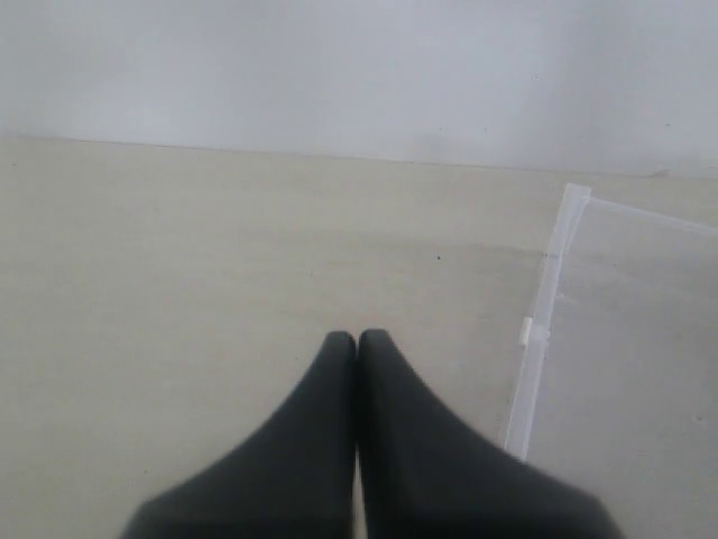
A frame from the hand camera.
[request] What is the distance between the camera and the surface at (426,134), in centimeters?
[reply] 60.1cm
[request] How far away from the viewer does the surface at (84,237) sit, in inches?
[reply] 18.8in
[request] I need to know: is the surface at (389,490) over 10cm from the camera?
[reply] No
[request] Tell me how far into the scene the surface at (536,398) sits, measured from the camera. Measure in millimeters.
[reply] 350mm
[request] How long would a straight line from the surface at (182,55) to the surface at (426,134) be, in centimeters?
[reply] 26.6cm
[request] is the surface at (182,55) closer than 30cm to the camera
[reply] No
